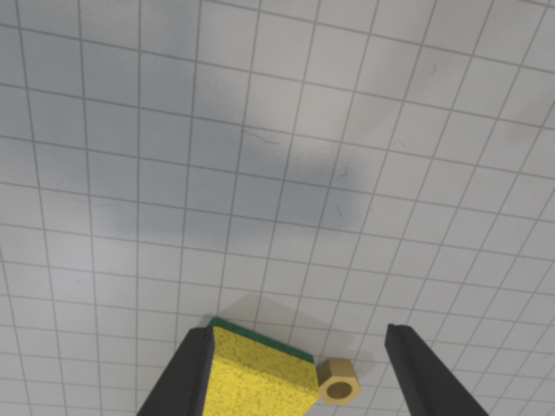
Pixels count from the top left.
1. Estimate how far from the lens the nut located at <334, 374> is. Answer in cm.
21.6 cm.
2. Estimate how far from the lens the sponge located at <257, 375> is. Answer in cm.
18.9 cm.
3. The spot at <460, 239> and the spot at <354, 33>: which one is nearer to the camera?
The spot at <354, 33>.
4. I'm trying to figure out if the spot at <508, 299> or the spot at <324, 217> is closer to the camera. Which?
The spot at <324, 217>.
5. Which has more distance from the camera: the spot at <75, 5> or the spot at <409, 289>?
The spot at <409, 289>.
6. Range to the spot at <201, 262>? Answer in cm.
19.1 cm.
